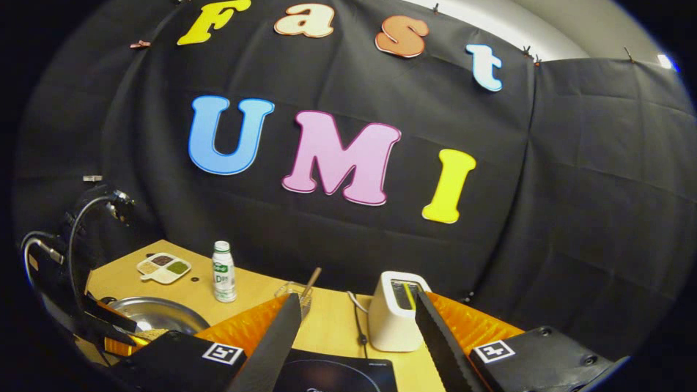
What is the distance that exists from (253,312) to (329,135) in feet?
2.429

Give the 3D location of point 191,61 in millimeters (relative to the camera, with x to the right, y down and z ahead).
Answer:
(-669, -634, 662)

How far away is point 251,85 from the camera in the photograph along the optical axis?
0.749 metres

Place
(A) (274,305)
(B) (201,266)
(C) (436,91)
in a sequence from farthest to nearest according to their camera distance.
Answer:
(C) (436,91) > (B) (201,266) > (A) (274,305)

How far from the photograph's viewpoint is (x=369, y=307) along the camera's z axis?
25.60 inches

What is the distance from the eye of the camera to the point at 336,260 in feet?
2.777

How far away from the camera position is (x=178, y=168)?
2.442ft

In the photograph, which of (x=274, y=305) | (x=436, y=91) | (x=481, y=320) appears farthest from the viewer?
(x=436, y=91)

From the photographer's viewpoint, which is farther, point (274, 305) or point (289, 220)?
point (289, 220)

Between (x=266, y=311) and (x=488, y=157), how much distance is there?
99.3 centimetres

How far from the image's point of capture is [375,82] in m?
0.784

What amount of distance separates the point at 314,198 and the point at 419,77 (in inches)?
26.48

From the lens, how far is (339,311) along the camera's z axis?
0.606 metres

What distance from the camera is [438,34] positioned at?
0.778 meters

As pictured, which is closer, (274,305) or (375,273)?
(274,305)

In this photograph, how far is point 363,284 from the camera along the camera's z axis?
869 millimetres

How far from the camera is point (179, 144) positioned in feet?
2.394

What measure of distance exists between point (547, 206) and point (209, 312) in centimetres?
123.4

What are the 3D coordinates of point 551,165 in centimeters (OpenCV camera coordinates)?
(87.2, -14.6, 72.6)

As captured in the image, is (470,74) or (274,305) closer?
(274,305)

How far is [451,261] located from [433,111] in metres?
0.699

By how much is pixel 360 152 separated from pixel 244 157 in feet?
1.368

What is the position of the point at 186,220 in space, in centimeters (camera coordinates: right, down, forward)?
(-65.3, 11.3, 78.1)
